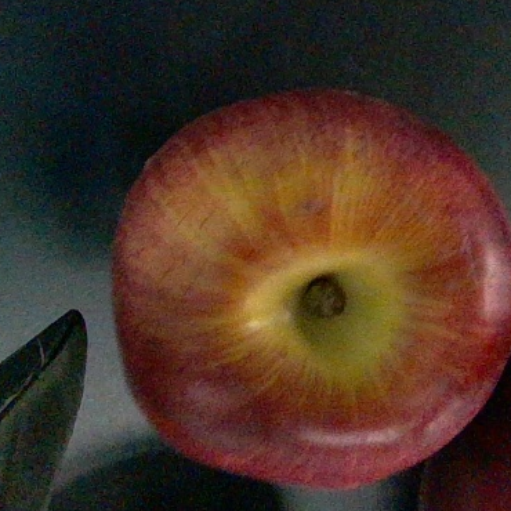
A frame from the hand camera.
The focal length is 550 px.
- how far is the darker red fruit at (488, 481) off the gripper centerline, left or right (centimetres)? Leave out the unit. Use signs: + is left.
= -4.2
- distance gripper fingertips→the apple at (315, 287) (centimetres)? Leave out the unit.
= 1.4
